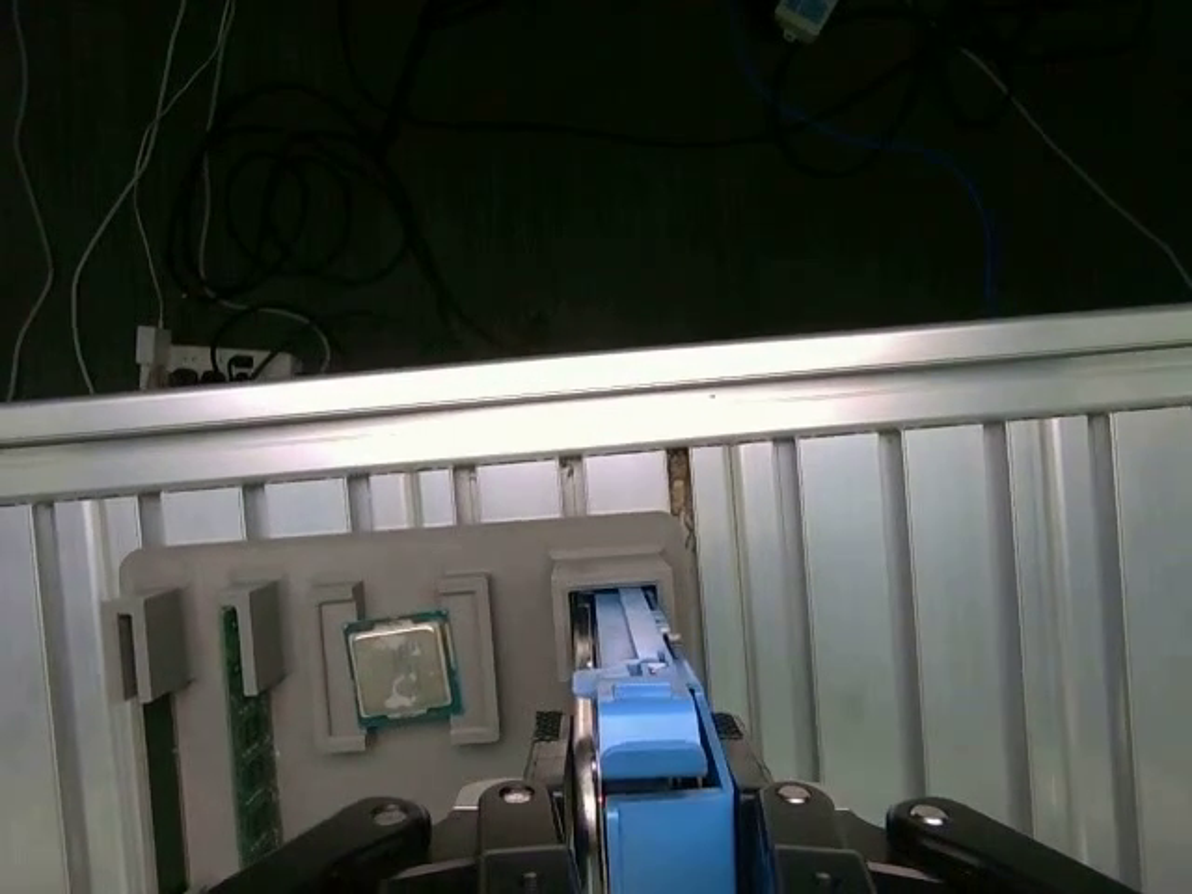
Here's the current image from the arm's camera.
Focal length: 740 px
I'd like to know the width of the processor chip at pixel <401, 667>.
3.7 centimeters.
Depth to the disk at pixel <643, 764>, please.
12.1 centimeters.
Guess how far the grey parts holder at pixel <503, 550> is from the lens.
26.9 centimeters.
